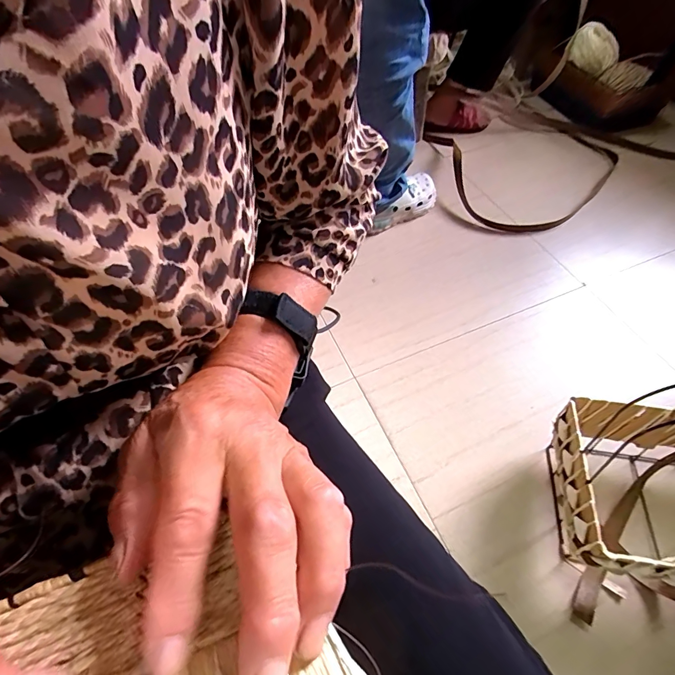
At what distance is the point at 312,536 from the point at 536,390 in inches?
30.12

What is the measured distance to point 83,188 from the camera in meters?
0.137

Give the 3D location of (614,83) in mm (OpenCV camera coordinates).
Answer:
(854, -784, 1236)

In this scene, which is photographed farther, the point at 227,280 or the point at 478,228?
the point at 478,228

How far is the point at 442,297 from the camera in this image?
958 mm

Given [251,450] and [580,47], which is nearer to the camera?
[251,450]

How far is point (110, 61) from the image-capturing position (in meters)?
0.119

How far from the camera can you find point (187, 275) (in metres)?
0.185

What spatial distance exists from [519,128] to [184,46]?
1.580 meters

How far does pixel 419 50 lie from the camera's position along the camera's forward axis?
0.709 meters

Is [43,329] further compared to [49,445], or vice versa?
[49,445]

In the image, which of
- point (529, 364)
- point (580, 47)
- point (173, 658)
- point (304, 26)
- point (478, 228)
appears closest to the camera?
point (173, 658)

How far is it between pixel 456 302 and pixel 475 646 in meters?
0.766

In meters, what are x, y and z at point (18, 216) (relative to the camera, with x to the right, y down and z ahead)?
(-0.098, -0.037, 0.123)

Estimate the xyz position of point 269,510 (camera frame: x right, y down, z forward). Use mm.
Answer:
(-25, 63, 145)

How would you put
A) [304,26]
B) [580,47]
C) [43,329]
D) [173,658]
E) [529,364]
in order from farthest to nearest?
1. [580,47]
2. [529,364]
3. [304,26]
4. [43,329]
5. [173,658]

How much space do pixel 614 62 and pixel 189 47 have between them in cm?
159.6

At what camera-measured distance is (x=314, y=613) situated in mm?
140

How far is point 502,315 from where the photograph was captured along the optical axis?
920 millimetres

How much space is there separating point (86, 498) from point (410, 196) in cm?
102.0

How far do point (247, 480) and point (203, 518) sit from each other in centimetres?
2.0

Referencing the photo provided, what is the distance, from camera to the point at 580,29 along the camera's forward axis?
1262mm

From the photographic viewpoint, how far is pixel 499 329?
893mm
